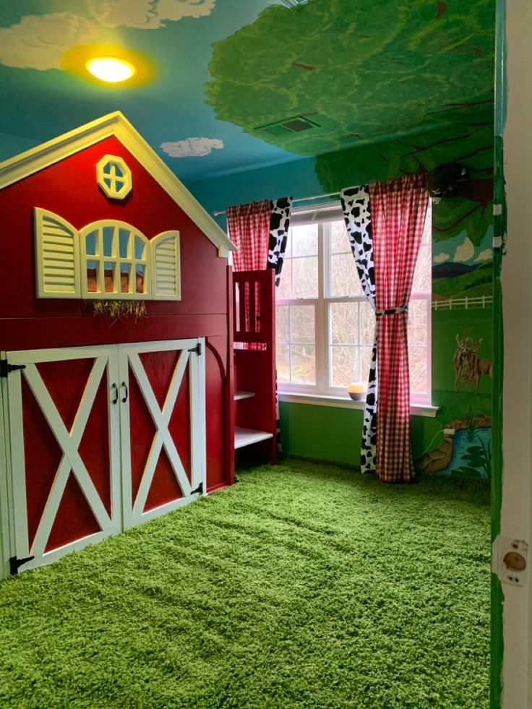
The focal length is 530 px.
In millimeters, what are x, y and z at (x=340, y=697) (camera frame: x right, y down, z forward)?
(242, 1122, 1723)

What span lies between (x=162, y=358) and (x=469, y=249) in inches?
86.1

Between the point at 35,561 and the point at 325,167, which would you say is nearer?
the point at 35,561

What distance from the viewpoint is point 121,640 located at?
2.03 metres

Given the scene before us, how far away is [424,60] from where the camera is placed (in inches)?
104

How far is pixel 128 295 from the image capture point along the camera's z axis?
2.97m

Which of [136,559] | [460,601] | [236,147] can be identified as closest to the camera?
[460,601]

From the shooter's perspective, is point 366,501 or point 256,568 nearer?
point 256,568

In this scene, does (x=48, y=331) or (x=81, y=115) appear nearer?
(x=48, y=331)

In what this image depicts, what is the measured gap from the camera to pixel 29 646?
2.01 m

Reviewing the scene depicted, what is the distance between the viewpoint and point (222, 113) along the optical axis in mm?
3336

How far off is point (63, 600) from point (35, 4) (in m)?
2.53

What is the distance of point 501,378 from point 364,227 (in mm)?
3517

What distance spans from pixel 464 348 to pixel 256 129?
6.85 ft

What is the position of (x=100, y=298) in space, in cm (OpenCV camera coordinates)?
(-89, -30, 283)

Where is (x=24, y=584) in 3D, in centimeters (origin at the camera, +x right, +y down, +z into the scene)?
(-112, 106, 244)

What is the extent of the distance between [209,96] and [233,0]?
970 millimetres

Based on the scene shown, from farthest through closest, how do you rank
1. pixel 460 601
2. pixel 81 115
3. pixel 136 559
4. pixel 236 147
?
pixel 236 147 > pixel 81 115 > pixel 136 559 > pixel 460 601

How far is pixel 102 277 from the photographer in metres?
2.82

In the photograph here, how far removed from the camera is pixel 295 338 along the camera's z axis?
463 cm

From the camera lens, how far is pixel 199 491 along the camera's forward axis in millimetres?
3535

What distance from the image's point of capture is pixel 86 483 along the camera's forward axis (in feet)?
9.17

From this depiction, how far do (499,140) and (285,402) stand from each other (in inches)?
159
